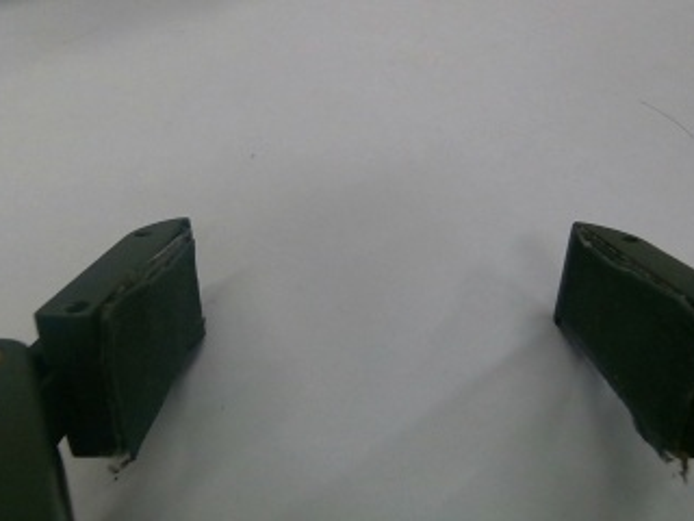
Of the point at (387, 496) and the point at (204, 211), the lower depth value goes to the point at (387, 496).
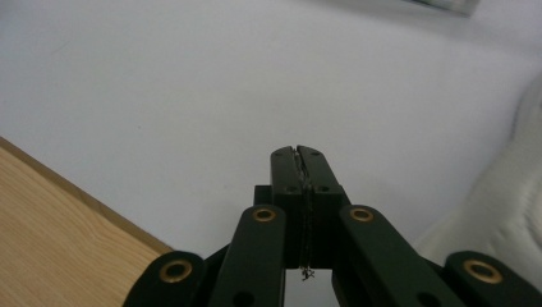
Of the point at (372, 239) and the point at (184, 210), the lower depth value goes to the point at (372, 239).
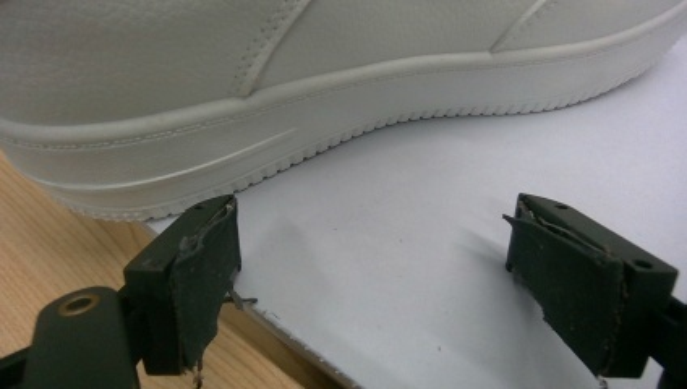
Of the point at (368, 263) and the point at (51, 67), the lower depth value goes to the point at (51, 67).
